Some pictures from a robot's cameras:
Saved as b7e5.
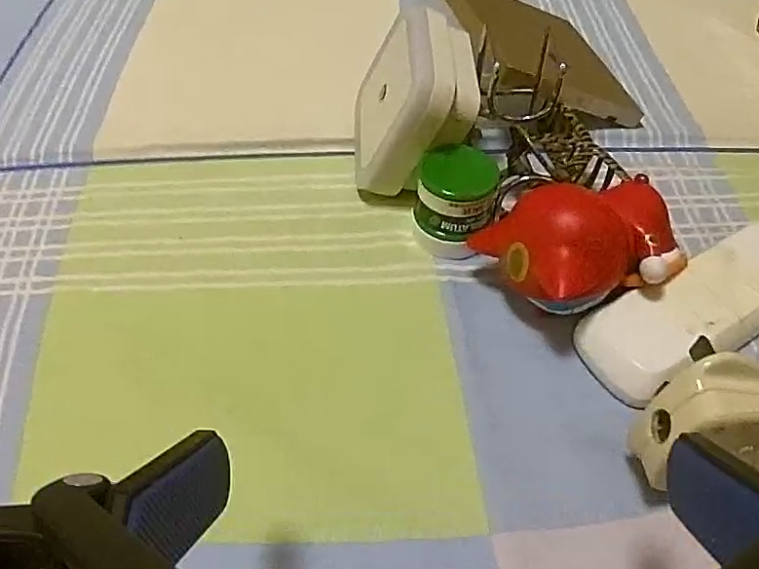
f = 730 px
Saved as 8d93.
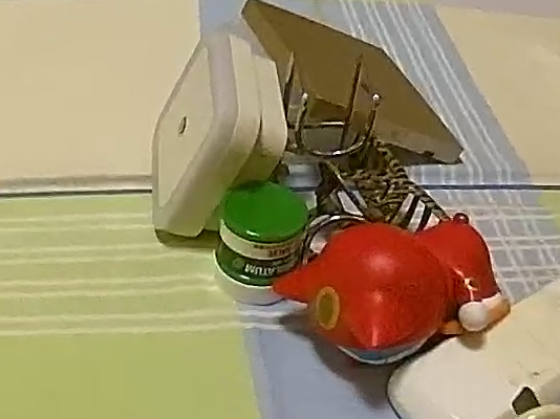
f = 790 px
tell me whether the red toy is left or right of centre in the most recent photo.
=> Right
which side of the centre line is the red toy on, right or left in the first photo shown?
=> Right
